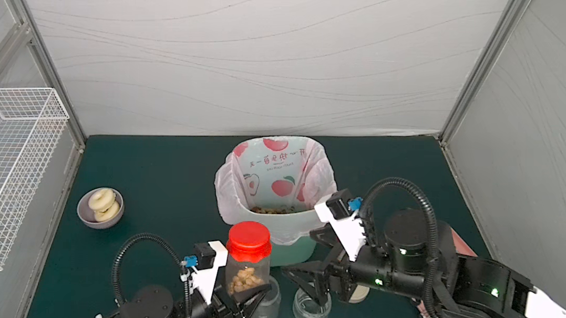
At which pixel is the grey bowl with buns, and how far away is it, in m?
(101, 208), 0.985 m
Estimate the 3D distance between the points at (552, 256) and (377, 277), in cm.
52.3
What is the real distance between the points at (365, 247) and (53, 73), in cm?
94.3
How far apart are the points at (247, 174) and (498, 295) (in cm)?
56.5
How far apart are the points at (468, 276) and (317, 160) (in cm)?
43.3
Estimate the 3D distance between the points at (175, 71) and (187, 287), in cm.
69.8
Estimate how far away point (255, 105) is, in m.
1.19
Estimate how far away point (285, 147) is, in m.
0.89
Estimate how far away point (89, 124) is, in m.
1.22
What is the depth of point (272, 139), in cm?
88.1
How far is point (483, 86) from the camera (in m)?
1.10
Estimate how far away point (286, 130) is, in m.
1.28
